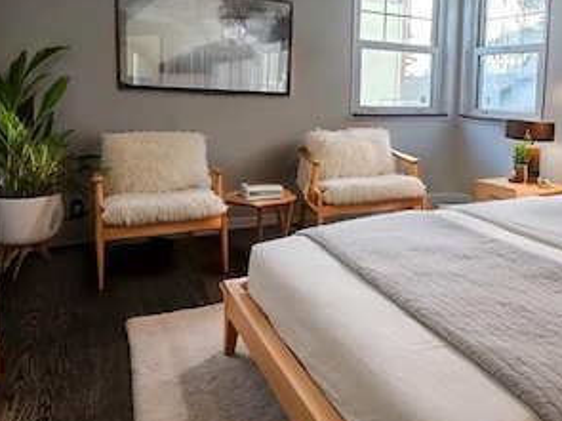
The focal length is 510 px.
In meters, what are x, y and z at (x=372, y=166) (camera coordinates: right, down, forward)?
(0.77, -0.37, 4.07)

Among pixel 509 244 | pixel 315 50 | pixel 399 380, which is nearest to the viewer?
pixel 399 380

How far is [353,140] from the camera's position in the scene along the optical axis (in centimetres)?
407

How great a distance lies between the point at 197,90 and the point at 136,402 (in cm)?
250

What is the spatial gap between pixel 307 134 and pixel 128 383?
2.35 m

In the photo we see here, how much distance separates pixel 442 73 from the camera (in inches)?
187

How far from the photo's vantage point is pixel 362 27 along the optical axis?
4.42m

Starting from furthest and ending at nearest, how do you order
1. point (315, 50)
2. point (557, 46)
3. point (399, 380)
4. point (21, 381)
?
point (315, 50), point (557, 46), point (21, 381), point (399, 380)

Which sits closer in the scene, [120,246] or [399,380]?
[399,380]

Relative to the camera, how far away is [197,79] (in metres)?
4.07

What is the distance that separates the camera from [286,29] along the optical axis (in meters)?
4.17

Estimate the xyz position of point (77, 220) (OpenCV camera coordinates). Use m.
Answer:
(-1.37, 0.02, 4.10)

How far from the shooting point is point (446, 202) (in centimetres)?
487

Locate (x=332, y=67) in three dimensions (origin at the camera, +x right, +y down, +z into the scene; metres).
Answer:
(0.47, -1.27, 4.37)

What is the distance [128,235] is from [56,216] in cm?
45

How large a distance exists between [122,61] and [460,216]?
105 inches

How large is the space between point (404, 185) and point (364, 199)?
359 mm

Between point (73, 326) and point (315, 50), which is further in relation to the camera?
point (315, 50)

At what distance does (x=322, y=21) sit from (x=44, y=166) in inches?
91.6

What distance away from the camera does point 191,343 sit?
8.65 ft

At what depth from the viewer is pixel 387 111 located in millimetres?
4624

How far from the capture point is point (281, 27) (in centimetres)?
415
